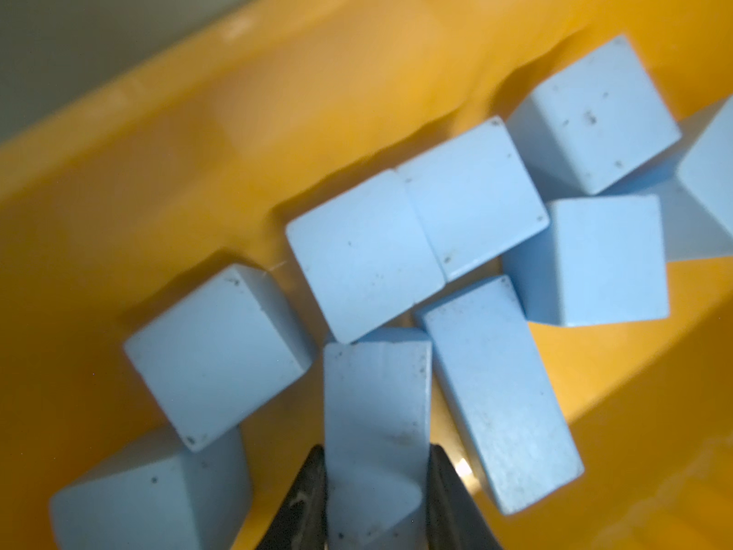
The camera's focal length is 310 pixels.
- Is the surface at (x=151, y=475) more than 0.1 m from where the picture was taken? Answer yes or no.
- No.
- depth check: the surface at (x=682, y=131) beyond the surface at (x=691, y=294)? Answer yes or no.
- No.
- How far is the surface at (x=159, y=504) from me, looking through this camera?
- About 0.068 m.
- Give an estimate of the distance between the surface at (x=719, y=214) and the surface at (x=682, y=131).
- About 0.025 m.
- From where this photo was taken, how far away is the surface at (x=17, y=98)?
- About 0.095 m.
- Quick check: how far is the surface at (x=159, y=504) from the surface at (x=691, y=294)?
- About 0.172 m.
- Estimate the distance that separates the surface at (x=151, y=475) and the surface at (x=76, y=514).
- About 0.017 m.
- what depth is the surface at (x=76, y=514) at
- About 0.067 m.
